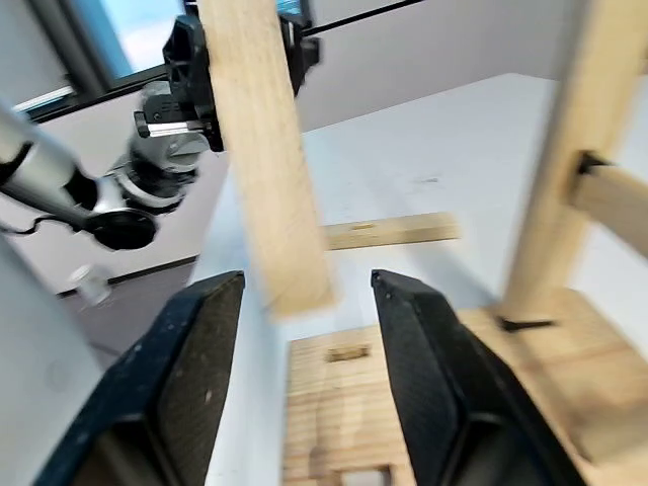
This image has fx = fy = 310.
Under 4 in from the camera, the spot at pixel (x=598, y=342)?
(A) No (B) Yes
(A) No

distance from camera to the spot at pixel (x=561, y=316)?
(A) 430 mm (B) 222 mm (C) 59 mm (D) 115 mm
(B) 222 mm

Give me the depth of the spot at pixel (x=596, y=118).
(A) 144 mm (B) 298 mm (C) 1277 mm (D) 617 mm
(A) 144 mm

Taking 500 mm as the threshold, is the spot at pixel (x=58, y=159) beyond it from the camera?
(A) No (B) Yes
(A) No

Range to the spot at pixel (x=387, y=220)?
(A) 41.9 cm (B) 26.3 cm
(A) 41.9 cm

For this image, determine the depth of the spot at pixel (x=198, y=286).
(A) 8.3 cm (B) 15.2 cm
(A) 8.3 cm

